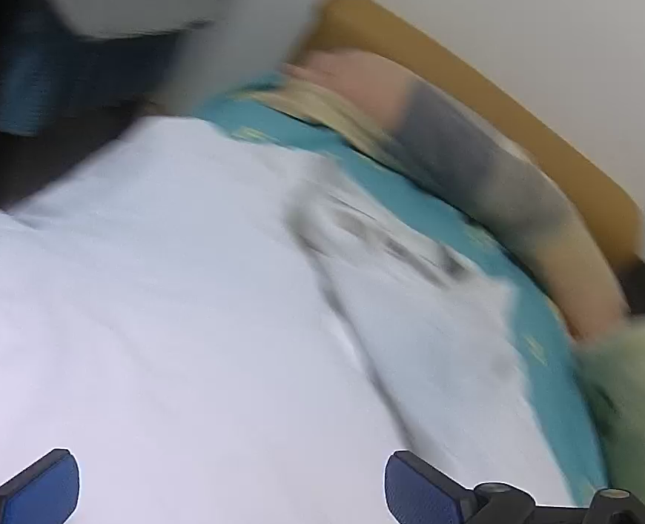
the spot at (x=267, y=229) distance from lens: 0.418 metres
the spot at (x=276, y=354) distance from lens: 0.318 metres
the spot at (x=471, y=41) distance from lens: 1.085 metres
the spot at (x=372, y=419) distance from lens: 0.318 metres
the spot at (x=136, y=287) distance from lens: 0.298 metres
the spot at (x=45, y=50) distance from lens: 0.669 metres
